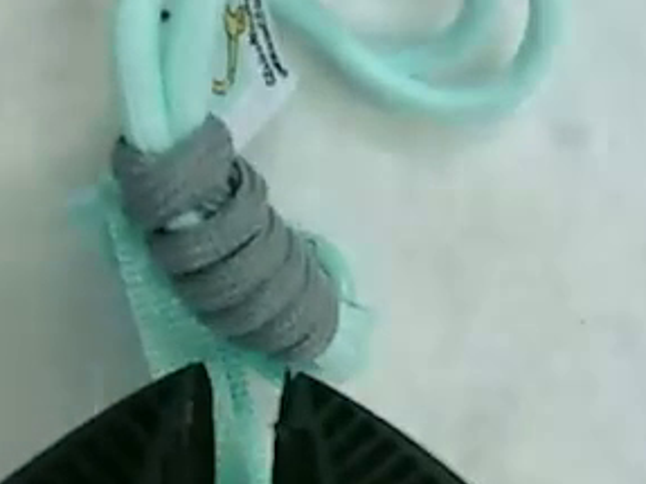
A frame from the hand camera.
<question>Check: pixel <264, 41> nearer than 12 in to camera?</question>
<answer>yes</answer>
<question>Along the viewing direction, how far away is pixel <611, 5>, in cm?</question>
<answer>around 16.5 cm</answer>
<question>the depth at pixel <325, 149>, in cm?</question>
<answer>around 16.5 cm</answer>
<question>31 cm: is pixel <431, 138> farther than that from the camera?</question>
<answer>no</answer>
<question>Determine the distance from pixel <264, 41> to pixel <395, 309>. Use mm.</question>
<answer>around 47 mm</answer>
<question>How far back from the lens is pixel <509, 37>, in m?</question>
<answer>around 0.166 m</answer>
